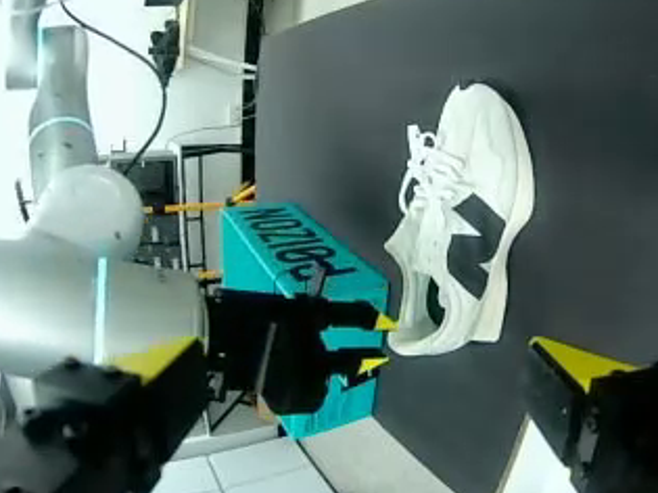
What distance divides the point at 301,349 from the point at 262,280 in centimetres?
71.4

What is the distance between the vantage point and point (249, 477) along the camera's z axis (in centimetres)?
304.8

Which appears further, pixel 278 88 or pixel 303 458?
pixel 303 458

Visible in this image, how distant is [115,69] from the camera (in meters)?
2.743

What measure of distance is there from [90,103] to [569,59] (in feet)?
10.594

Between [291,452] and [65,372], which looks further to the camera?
[291,452]

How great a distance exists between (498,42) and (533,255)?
0.230 metres

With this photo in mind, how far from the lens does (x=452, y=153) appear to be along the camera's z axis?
1.352 feet

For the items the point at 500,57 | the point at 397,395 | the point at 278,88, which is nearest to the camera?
the point at 500,57

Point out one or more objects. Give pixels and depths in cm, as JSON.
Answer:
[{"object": "white shoe", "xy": [464, 226], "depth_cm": 40.5}]

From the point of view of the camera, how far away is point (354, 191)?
0.721 m

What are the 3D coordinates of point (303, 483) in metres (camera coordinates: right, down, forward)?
(-0.217, 1.836, 3.041)

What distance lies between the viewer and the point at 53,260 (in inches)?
10.36

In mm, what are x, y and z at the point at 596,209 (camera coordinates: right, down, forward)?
(238, -27, 341)

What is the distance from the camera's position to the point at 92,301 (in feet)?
0.859

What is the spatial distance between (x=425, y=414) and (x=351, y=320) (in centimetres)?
31.3

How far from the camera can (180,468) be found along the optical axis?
119.61 inches

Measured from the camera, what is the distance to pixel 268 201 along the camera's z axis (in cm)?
110.5
